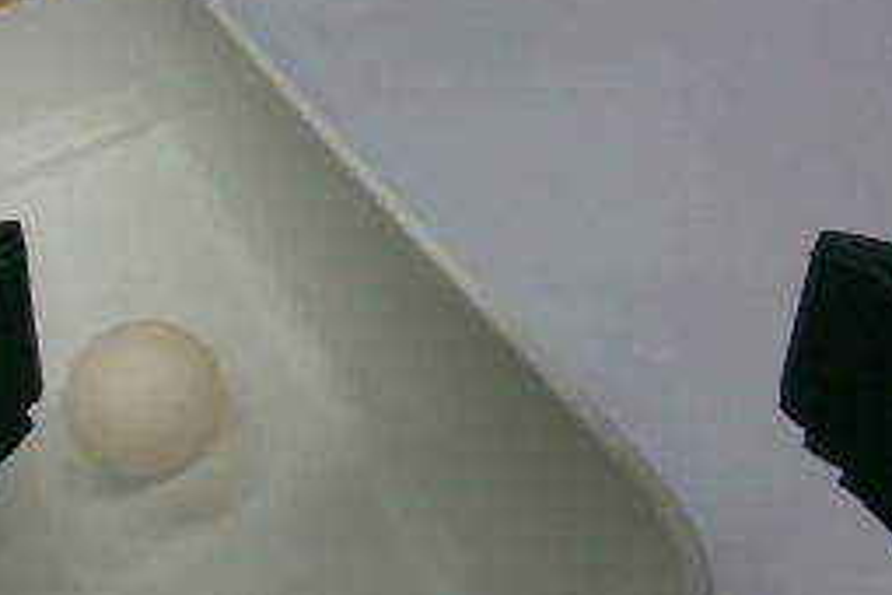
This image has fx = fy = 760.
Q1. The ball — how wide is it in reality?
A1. around 3.8 centimetres

